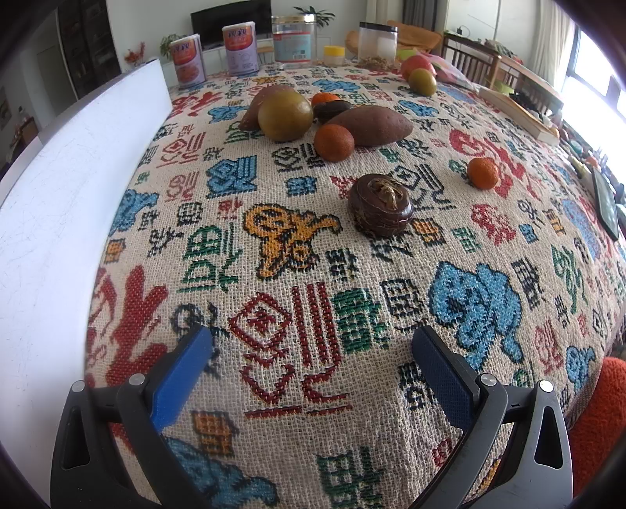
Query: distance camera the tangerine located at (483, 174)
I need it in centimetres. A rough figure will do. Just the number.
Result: 16
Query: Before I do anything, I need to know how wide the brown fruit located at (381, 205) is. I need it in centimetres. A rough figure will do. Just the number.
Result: 4
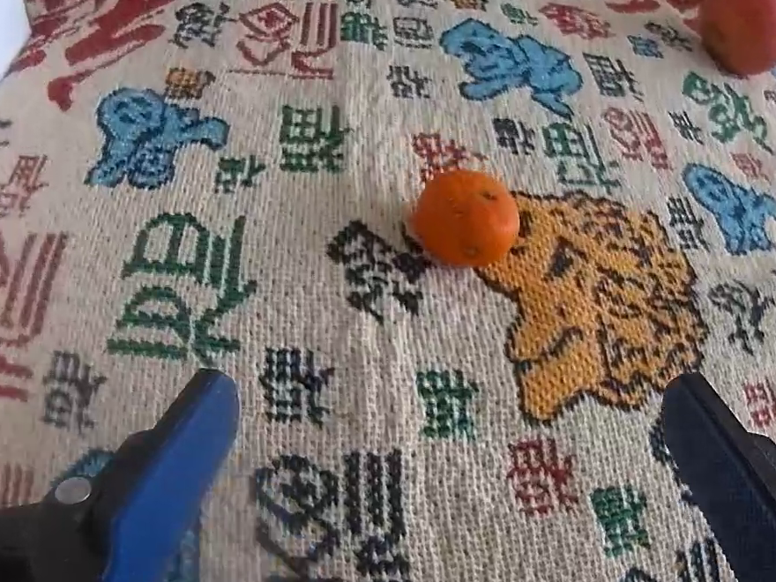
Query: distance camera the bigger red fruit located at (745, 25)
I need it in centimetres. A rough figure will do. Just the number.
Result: 29
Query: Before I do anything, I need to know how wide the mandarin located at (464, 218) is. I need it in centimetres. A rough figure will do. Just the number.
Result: 3
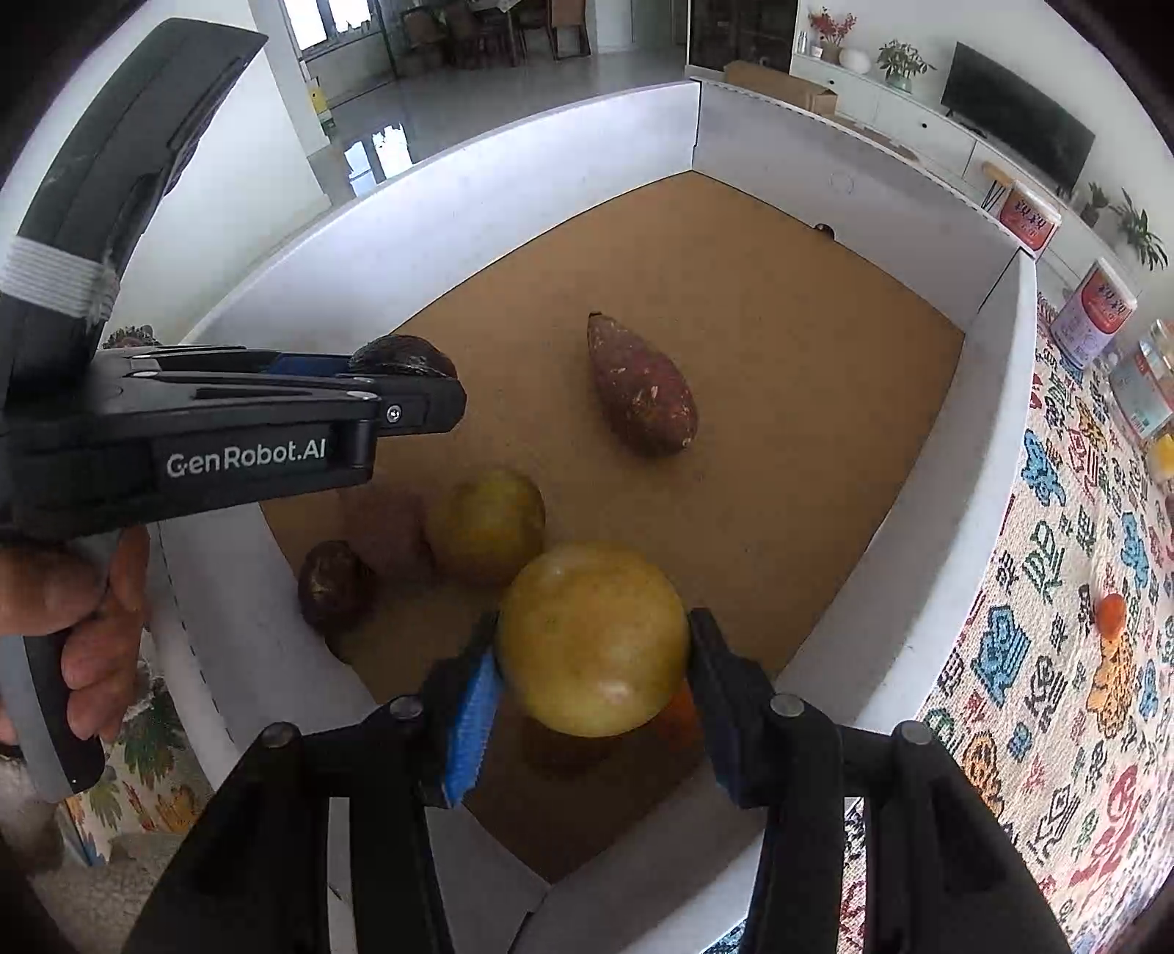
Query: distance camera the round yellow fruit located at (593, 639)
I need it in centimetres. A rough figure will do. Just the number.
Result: 9
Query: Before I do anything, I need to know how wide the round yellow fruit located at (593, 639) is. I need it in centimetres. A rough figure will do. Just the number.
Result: 4
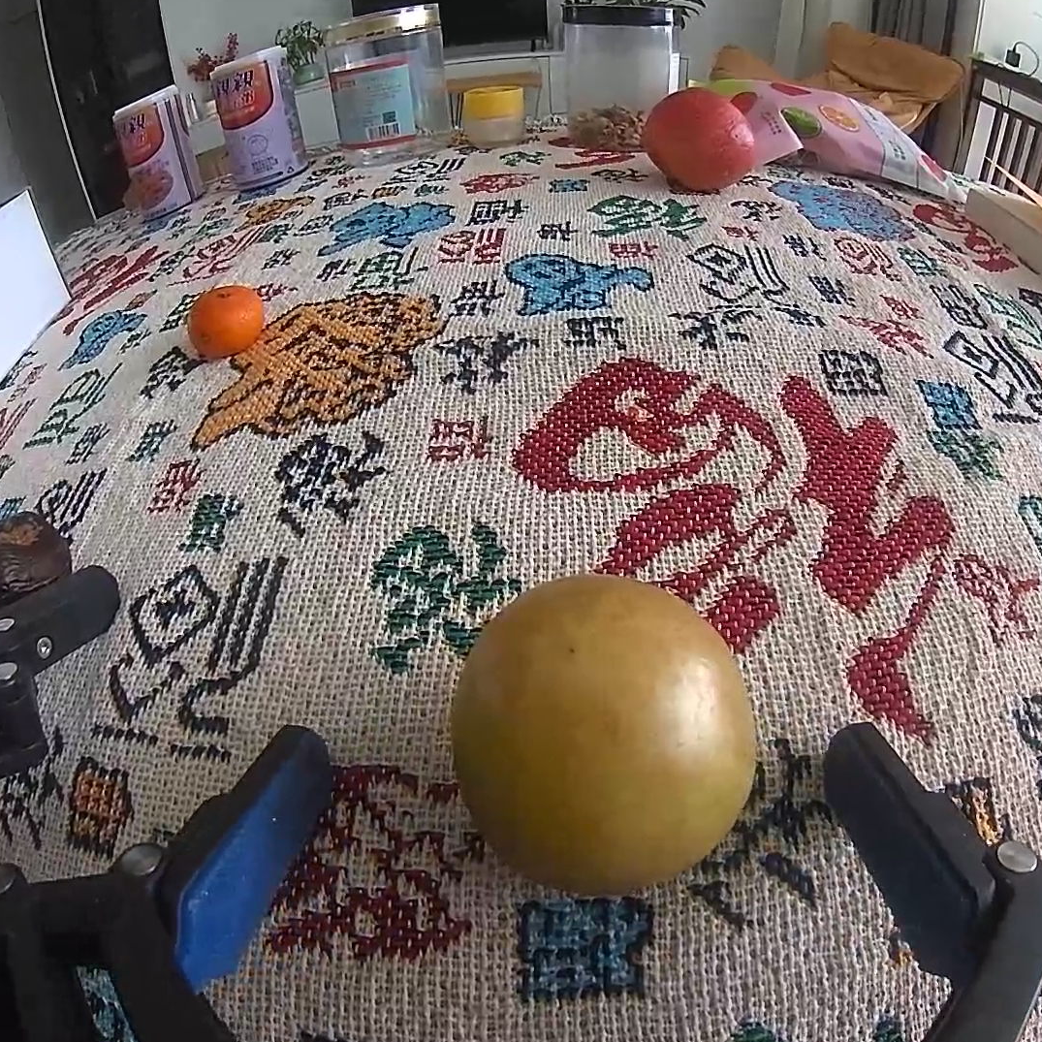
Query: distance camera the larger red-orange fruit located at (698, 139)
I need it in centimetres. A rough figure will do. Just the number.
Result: 26
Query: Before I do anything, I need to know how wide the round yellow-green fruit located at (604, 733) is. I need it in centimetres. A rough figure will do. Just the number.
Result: 4
